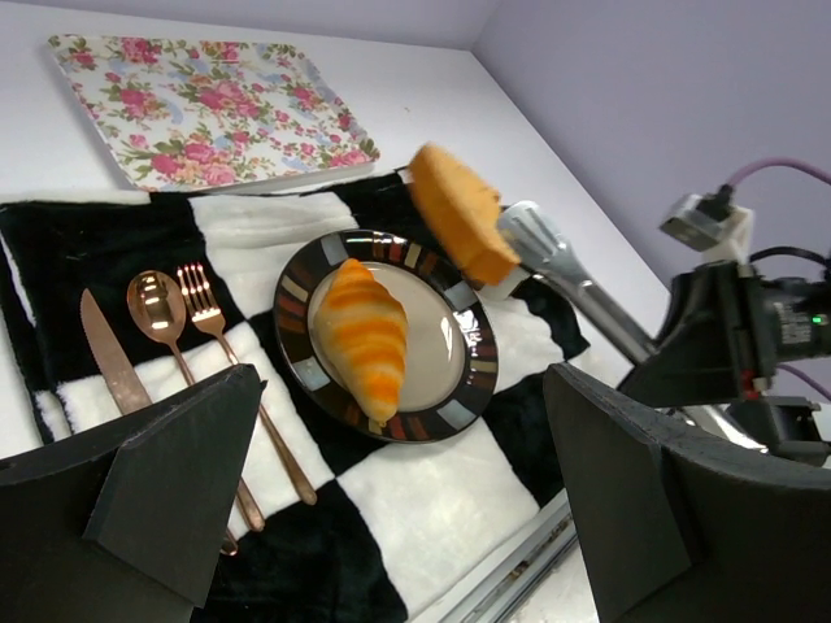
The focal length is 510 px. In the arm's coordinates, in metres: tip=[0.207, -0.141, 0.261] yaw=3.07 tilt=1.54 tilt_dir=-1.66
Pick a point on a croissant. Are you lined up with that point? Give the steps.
Croissant: at (359, 318)
Going straight down, the gripper lands at: (237, 551)
Gap right in the image: about 0.053 m
Gap up in the image: about 0.173 m
Image right, in the arm's axes = (cos(yaw), sin(yaw)) = (cos(3.07), sin(3.07)) = (-0.997, 0.072)
Image up, in the arm's axes = (-sin(yaw), cos(yaw)) = (-0.072, -0.997)
Move = gap right * image right + gap up * image up = 0.053 * (-0.997, 0.072) + 0.173 * (-0.072, -0.997) = (-0.065, -0.169) m
Goal = tip + move = (0.207, -0.141) + (-0.065, -0.169) = (0.142, -0.310) m
Distance to move = sqrt((-0.065)^2 + (-0.169)^2) = 0.181 m
Lined up (within 0.02 m)? 0.181 >= 0.02, so no
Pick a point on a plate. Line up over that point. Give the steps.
Plate: at (451, 344)
Going straight down, the gripper lands at: (237, 551)
Gap right in the image: about 0.165 m
Gap up in the image: about 0.206 m
Image right, in the arm's axes = (cos(yaw), sin(yaw)) = (cos(3.07), sin(3.07)) = (-0.997, 0.072)
Image up, in the arm's axes = (-sin(yaw), cos(yaw)) = (-0.072, -0.997)
Move = gap right * image right + gap up * image up = 0.165 * (-0.997, 0.072) + 0.206 * (-0.072, -0.997) = (-0.179, -0.194) m
Goal = tip + move = (0.207, -0.141) + (-0.179, -0.194) = (0.028, -0.335) m
Distance to move = sqrt((-0.179)^2 + (-0.194)^2) = 0.264 m
Lined up to begin with (within 0.02 m)? 0.264 >= 0.02, so no
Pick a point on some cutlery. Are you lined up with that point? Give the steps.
Cutlery: at (205, 314)
Going straight down, the gripper lands at: (237, 551)
Gap right in the image: about -0.060 m
Gap up in the image: about 0.170 m
Image right, in the arm's axes = (cos(yaw), sin(yaw)) = (cos(3.07), sin(3.07)) = (-0.997, 0.072)
Image up, in the arm's axes = (-sin(yaw), cos(yaw)) = (-0.072, -0.997)
Move = gap right * image right + gap up * image up = -0.060 * (-0.997, 0.072) + 0.170 * (-0.072, -0.997) = (0.048, -0.174) m
Goal = tip + move = (0.207, -0.141) + (0.048, -0.174) = (0.255, -0.315) m
Distance to move = sqrt(0.048^2 + (-0.174)^2) = 0.180 m
Lined up (within 0.02 m)? 0.180 >= 0.02, so no
